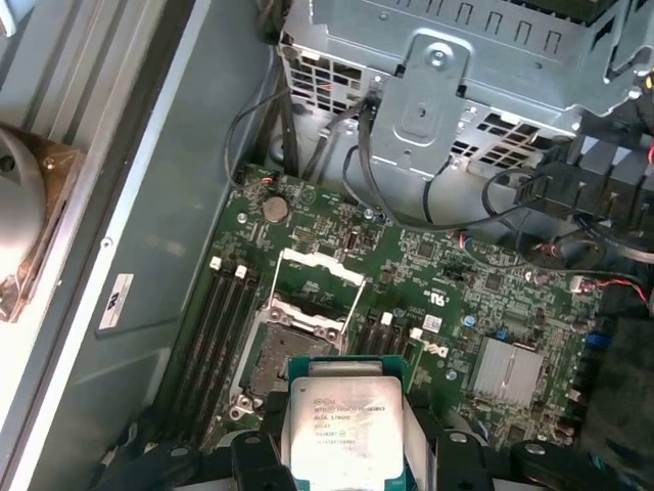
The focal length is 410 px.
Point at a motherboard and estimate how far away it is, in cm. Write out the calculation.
Position in the image: (310, 273)
Opposite edges: (192, 295), (569, 411)
Apparent size = √((569 − 192)² + (411 − 295)²) = 394 px
Physical size ≈ 30.6 cm
Distance = focal length × physical size / apparent size = 410 × 30.6 / 394 = 31.8 cm
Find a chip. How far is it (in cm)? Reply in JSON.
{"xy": [494, 283], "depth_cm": 31.6}
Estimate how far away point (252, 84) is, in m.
0.303
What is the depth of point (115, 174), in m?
0.176
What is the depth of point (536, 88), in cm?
24.5
